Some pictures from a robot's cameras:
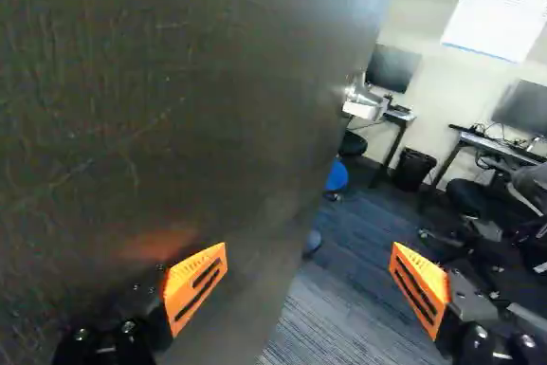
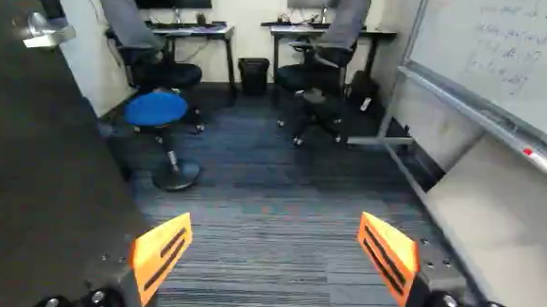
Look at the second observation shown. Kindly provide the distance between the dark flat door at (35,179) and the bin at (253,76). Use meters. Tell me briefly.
distance from the dark flat door at (35,179) to the bin at (253,76) is roughly 2.55 meters
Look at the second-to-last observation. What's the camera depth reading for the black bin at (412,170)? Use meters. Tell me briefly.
Seen from the camera, the black bin at (412,170) lies at a depth of 2.45 meters.
